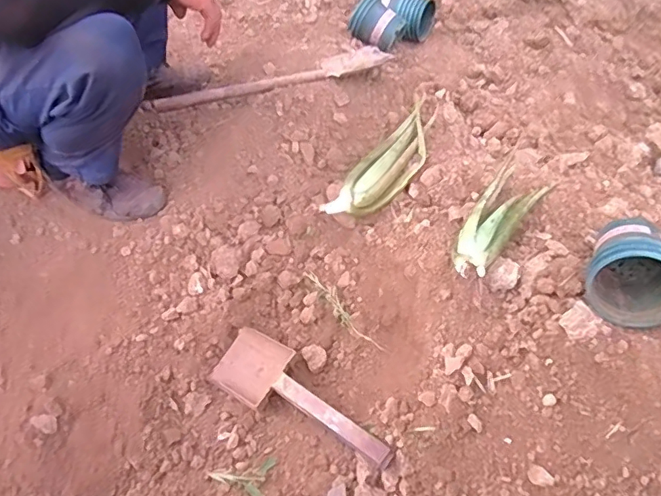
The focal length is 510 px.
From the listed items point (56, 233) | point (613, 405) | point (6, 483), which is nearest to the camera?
point (613, 405)

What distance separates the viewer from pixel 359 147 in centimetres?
94.4

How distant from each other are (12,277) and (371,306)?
1.956 feet

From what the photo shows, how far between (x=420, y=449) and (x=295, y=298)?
0.292 metres

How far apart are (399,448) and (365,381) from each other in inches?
4.47

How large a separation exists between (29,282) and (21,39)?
402mm

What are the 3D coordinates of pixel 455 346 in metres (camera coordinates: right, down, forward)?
(0.157, 0.124, 0.642)

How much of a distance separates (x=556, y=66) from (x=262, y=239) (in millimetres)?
774

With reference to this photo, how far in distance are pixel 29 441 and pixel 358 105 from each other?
29.52 inches

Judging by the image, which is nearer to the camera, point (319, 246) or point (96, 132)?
point (96, 132)

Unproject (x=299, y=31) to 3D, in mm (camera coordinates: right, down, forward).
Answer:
(-73, -504, 1189)

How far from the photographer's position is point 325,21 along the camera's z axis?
1.209m

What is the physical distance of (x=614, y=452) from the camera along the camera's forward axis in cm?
55.1

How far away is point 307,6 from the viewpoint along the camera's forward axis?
1380mm

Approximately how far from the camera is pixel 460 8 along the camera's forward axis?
4.115 feet

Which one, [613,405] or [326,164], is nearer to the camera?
[613,405]

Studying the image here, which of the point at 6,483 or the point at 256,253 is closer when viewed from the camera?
the point at 6,483

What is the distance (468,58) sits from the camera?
3.954 feet

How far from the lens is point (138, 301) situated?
80.7cm

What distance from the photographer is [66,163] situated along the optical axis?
815 millimetres

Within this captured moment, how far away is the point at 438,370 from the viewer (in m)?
0.635

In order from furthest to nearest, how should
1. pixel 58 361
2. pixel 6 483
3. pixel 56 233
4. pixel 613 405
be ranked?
pixel 56 233 → pixel 58 361 → pixel 6 483 → pixel 613 405

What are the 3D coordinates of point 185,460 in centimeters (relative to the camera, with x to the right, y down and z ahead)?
(-18.8, 27.5, 66.0)
